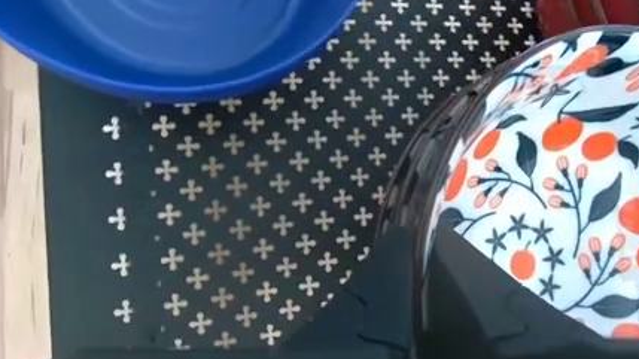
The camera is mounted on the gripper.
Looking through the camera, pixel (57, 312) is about 17.1 cm away.
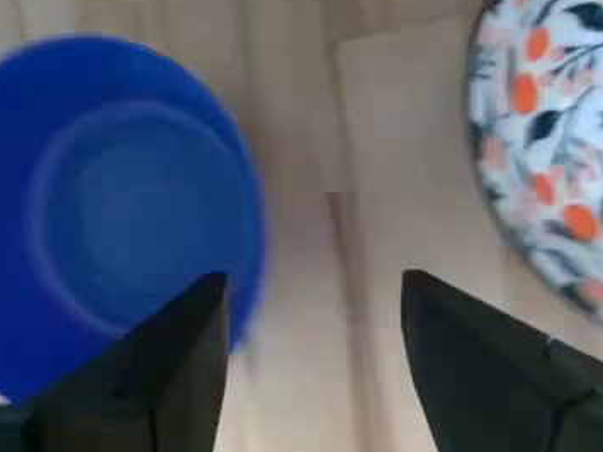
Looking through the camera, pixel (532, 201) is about 13.9 cm away.
